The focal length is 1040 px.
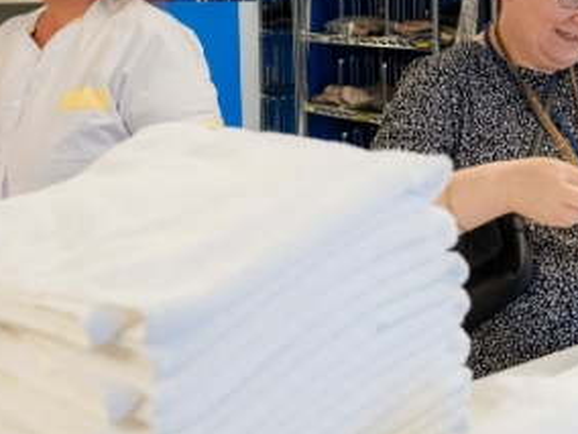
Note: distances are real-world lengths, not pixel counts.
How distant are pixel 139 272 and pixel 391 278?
20cm

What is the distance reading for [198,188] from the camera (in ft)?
2.36

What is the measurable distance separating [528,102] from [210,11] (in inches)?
47.5

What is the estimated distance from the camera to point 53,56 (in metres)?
2.16

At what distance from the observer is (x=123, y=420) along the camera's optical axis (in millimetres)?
619

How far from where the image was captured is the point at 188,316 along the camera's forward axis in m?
0.58

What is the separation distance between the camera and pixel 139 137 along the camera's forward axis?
856 millimetres

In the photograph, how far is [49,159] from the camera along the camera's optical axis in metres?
2.08

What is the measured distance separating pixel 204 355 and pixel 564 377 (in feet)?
2.37

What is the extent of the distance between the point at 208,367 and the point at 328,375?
118 mm

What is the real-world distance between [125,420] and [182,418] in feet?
0.11

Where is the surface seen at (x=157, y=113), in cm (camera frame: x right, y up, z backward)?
(-26, 21, -208)

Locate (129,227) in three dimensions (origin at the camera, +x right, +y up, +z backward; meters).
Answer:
(-0.10, -0.01, -0.68)

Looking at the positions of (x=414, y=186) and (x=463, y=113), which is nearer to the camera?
(x=414, y=186)

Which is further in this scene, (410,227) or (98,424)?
(410,227)

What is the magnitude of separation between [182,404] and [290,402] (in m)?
0.10

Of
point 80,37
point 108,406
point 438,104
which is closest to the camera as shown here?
point 108,406

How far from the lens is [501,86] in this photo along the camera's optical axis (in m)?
1.85

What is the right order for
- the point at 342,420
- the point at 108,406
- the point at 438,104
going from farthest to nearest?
the point at 438,104
the point at 342,420
the point at 108,406

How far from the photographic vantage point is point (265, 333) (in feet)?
2.15

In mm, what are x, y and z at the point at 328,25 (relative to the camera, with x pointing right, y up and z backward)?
(219, 1057, -5723)

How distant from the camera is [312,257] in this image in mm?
672

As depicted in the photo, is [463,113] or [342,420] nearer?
[342,420]
